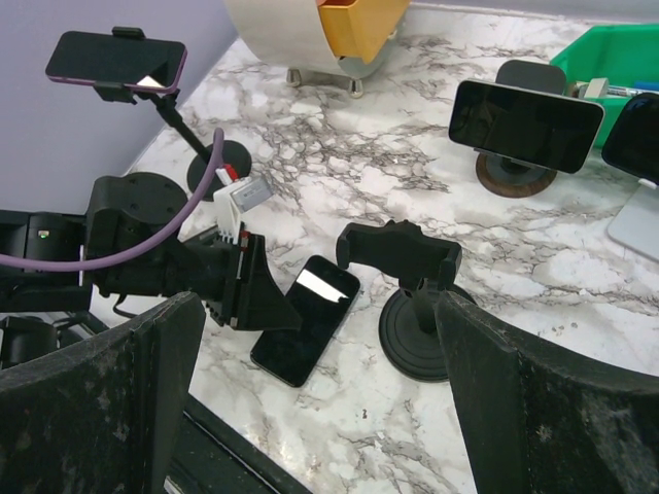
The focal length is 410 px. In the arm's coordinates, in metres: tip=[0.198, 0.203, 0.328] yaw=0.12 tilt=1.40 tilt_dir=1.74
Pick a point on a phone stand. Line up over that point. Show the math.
Phone stand: at (424, 262)
Going straight down, the gripper lands at: (420, 417)
Offset right in the image ≈ 0.036 m
Offset up in the image ≈ 0.062 m
Image right, in the arm's axes = (cos(yaw), sin(yaw)) = (cos(0.12), sin(0.12)) = (0.993, 0.120)
Image up, in the arm's axes = (-sin(yaw), cos(yaw)) = (-0.120, 0.993)
Move = offset right · image right + offset up · image up = 0.036 · (0.993, 0.120) + 0.062 · (-0.120, 0.993) = (0.028, 0.066) m
Goal = tip + move = (0.198, 0.203) + (0.028, 0.066) = (0.226, 0.269) m
Length of the move = √(0.028² + 0.066²) = 0.072 m
Lined up before moving (within 0.02 m)? 0.072 ≥ 0.02, so no
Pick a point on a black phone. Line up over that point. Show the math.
Black phone: at (147, 66)
Going straight down, the gripper lands at: (420, 417)
Offset right in the image ≈ -0.230 m
Offset up in the image ≈ 0.343 m
Image right, in the arm's axes = (cos(yaw), sin(yaw)) = (cos(0.12), sin(0.12)) = (0.993, 0.120)
Image up, in the arm's axes = (-sin(yaw), cos(yaw)) = (-0.120, 0.993)
Move = offset right · image right + offset up · image up = -0.230 · (0.993, 0.120) + 0.343 · (-0.120, 0.993) = (-0.270, 0.313) m
Goal = tip + move = (0.198, 0.203) + (-0.270, 0.313) = (-0.072, 0.516) m
Length of the move = √((-0.270)² + 0.313²) = 0.413 m
Lined up before moving (within 0.02 m)? 0.413 ≥ 0.02, so no
